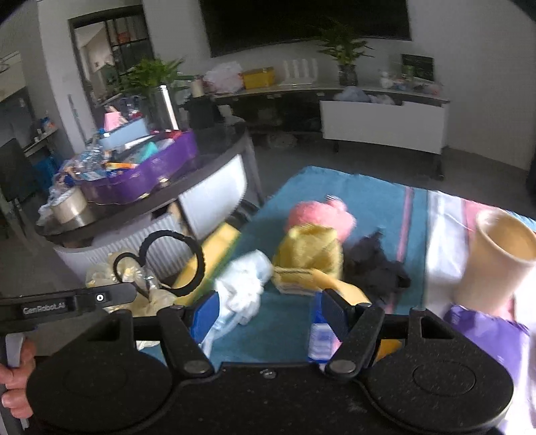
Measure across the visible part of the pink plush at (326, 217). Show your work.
Real size ≈ 8.7 cm
Edge pixels: (291, 210), (356, 223)
Size in pixels = √((356 − 291)² + (223 − 210)²) = 66 px
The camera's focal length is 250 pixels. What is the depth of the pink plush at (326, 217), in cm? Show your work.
Depth = focal length × real size / size in pixels = 250 × 8.7 / 66 = 33.0 cm
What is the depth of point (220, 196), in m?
0.64
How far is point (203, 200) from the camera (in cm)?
59.0
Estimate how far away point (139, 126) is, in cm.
61.4
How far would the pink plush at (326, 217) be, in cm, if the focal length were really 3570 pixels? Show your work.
Depth = focal length × real size / size in pixels = 3570 × 8.7 / 66 = 470.6 cm
